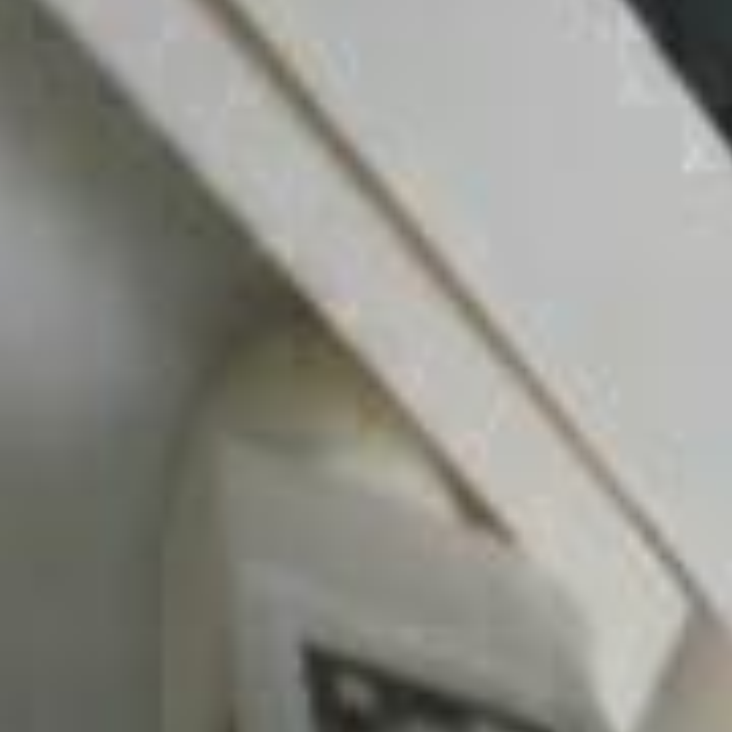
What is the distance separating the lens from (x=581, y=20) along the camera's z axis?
11.1 centimetres

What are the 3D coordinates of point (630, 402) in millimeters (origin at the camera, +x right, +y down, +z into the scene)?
(24, 2, 118)

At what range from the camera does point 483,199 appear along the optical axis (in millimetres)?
113

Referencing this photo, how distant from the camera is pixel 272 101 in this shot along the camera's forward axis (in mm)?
110

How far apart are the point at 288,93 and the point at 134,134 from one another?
28 mm

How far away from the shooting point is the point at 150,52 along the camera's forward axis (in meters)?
0.11

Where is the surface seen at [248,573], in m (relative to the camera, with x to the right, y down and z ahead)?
(-0.009, 0.009, 0.099)

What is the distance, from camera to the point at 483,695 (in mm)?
97

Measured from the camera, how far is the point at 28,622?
0.456 ft

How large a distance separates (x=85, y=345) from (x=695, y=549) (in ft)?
0.21

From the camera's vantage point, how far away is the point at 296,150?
0.11 metres

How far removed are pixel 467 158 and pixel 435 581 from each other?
0.02 meters

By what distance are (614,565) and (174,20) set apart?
0.05 metres

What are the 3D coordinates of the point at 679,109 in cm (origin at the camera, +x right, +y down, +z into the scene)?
(2.8, -1.3, 11.4)

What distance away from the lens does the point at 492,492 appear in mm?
119

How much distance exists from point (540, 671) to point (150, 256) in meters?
0.05

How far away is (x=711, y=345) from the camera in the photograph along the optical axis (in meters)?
0.12
